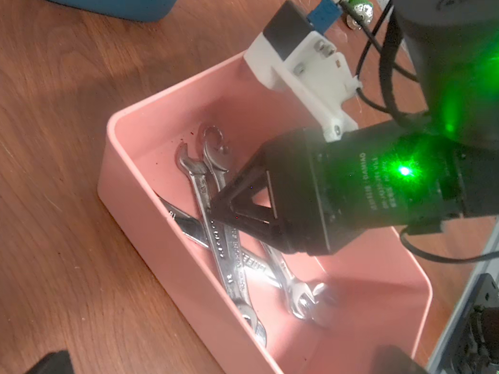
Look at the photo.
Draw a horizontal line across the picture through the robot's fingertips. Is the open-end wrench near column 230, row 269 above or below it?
above

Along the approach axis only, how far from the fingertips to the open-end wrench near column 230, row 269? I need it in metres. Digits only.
0.133

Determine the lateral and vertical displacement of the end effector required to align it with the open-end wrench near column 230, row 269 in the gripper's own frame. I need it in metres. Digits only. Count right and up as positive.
(0.002, -0.093)

